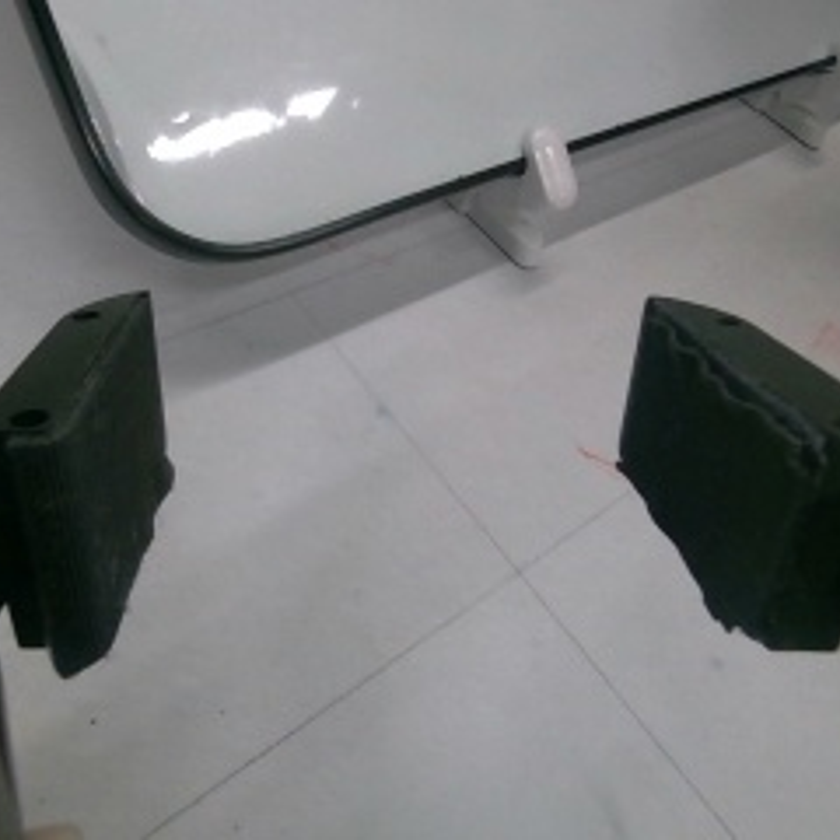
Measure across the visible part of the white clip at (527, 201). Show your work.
True size ~ 3.1 cm
Opposite edges: (491, 238), (568, 161)
Apparent size = sqrt((568 - 491)**2 + (238 - 161)**2) = 109 px
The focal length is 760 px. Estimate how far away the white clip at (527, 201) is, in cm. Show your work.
Distance = focal length * true size / apparent size = 760 * 3.1 / 109 = 21.6 cm
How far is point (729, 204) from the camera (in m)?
0.270
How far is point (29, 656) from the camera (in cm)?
13.8
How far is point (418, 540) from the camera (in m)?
0.168
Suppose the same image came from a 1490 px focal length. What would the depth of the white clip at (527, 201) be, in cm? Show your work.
Distance = focal length * true size / apparent size = 1490 * 3.1 / 109 = 42.4 cm
